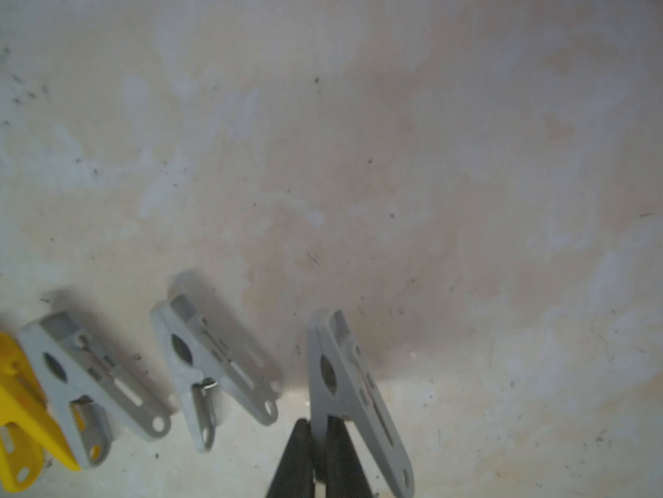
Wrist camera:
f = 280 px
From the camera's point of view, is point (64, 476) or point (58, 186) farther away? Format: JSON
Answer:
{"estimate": "point (64, 476)"}
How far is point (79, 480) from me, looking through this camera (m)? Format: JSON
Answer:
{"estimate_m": 0.109}
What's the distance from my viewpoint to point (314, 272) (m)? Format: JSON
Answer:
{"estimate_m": 0.098}
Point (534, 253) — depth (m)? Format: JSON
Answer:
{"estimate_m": 0.103}
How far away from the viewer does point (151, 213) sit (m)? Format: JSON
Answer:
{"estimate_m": 0.090}
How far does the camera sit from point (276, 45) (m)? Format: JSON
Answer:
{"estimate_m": 0.083}
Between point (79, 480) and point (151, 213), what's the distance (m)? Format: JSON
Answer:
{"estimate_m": 0.112}
